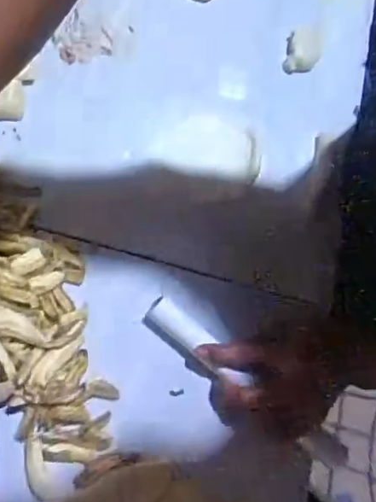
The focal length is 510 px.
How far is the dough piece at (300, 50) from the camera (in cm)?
61.0
